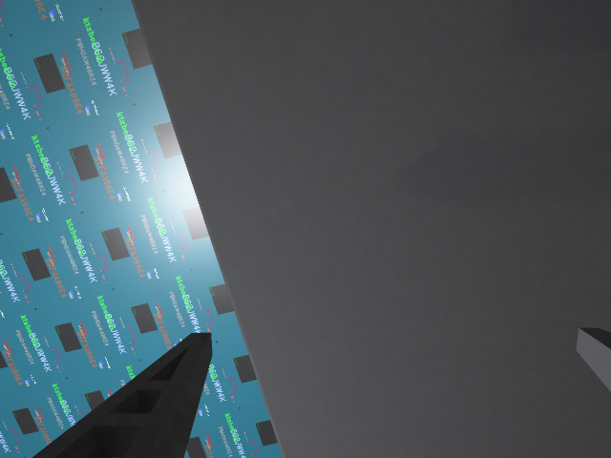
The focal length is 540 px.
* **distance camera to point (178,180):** 99 centimetres
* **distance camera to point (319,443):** 32 centimetres
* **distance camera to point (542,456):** 33 centimetres
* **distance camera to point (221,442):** 116 centimetres
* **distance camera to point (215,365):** 110 centimetres
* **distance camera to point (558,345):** 30 centimetres
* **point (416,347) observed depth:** 30 centimetres
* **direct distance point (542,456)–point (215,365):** 86 centimetres
